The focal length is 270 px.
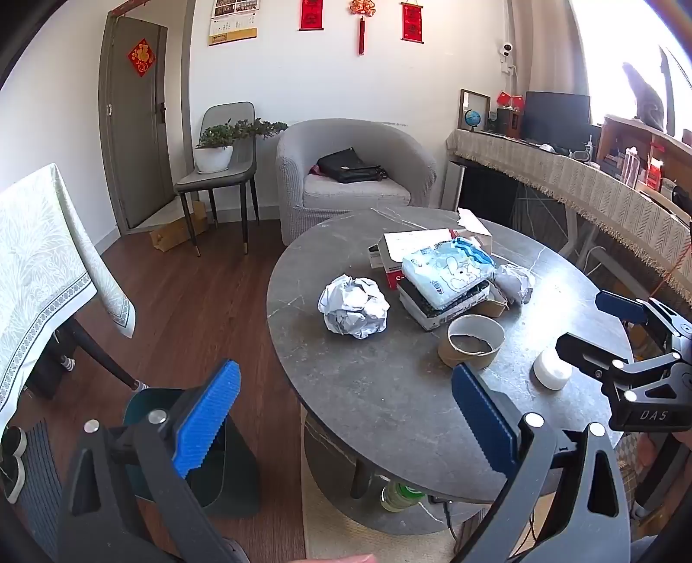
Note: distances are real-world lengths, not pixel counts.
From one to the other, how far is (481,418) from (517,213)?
1.906 meters

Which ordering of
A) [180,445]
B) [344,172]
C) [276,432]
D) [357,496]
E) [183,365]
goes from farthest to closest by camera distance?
[344,172] → [183,365] → [276,432] → [357,496] → [180,445]

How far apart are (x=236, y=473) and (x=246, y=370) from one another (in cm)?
45.3

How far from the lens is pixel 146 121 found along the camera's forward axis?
1.565 meters

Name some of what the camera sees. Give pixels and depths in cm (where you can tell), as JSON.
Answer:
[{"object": "dark teal bin", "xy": [216, 455], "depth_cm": 52.7}, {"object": "green bottle", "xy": [400, 494], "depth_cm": 28.7}, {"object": "paper ball", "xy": [354, 308], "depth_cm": 19.3}, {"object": "tape ring", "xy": [471, 342]}]

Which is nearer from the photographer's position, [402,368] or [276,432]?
[402,368]

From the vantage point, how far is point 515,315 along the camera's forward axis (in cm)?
23.6

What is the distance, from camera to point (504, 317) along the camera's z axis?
234 millimetres

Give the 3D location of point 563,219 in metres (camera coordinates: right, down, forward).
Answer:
(1.251, -0.384, 1.091)

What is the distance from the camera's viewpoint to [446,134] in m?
1.483

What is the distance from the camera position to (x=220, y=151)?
113.6 centimetres

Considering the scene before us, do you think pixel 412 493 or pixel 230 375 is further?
pixel 412 493

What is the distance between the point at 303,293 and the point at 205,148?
50.46 inches

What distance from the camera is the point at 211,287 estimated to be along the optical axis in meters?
1.114

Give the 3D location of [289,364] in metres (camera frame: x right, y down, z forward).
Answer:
(-0.040, 0.057, 0.187)

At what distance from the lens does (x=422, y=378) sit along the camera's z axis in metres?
0.180

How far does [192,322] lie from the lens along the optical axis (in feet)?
3.041

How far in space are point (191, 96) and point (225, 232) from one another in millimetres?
988
